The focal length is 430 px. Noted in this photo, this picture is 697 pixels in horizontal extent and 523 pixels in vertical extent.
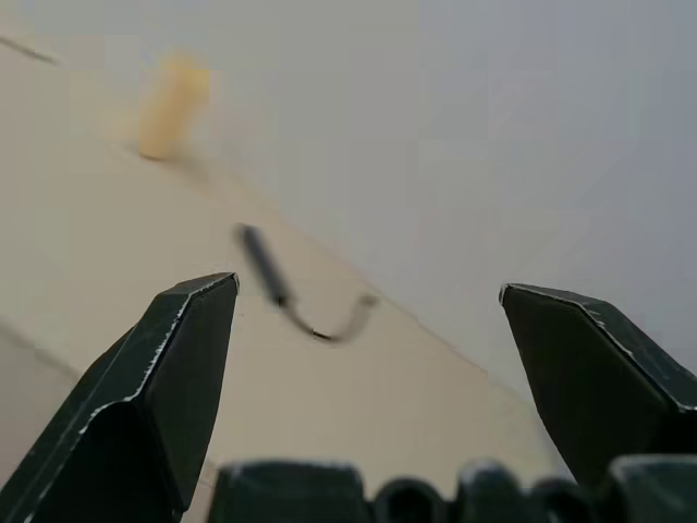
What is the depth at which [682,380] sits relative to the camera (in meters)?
0.061

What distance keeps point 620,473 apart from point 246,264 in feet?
1.727

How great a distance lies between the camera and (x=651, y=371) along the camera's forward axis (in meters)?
0.062

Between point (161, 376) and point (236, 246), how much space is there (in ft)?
1.708

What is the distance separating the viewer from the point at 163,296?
7.7cm

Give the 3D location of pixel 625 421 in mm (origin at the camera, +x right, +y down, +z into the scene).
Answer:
(43, 25, 64)

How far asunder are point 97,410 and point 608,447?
0.248 feet

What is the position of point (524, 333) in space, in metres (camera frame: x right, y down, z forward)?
(0.040, 0.017, 0.095)

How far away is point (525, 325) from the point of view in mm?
94

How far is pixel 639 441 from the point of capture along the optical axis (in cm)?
6.2

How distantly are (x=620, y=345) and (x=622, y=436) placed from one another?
0.014 metres

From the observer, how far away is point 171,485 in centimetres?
6.6

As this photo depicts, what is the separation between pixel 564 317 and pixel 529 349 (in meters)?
0.015

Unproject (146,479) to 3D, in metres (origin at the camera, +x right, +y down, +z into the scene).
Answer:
(-0.029, 0.033, 0.063)

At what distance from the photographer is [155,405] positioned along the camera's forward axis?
0.060 meters

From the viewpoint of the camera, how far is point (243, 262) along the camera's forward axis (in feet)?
1.817

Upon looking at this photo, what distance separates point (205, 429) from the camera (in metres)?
0.079
